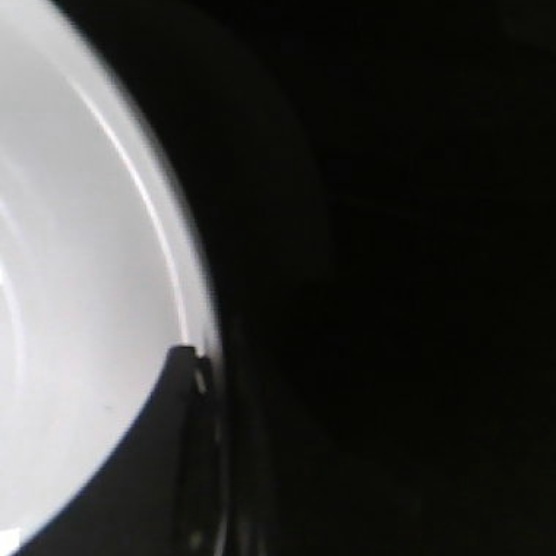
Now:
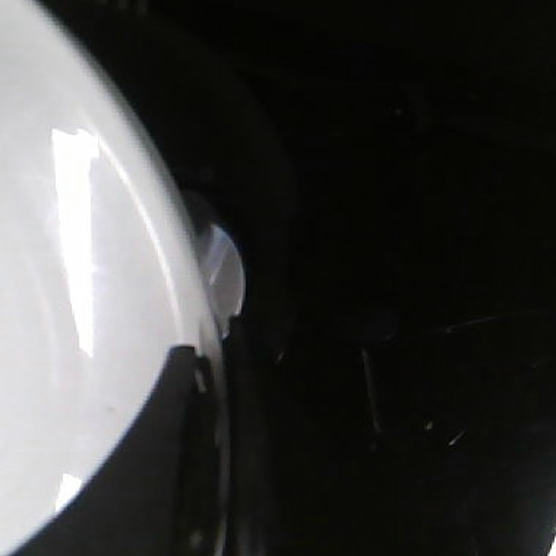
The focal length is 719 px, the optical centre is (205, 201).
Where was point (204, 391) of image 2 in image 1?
on the gripper
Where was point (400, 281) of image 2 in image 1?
out of view
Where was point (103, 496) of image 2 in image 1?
on the gripper
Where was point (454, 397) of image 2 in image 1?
out of view
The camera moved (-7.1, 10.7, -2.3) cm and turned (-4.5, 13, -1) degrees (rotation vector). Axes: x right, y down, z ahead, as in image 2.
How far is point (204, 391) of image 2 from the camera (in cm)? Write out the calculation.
Same point in image 1: it moves with the camera, so can't triangulate
Estimated depth ≈ 10.6 cm
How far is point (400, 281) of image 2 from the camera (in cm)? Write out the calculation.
Same point in image 1: out of view, so can't triangulate
Estimated depth ≈ 17.4 cm
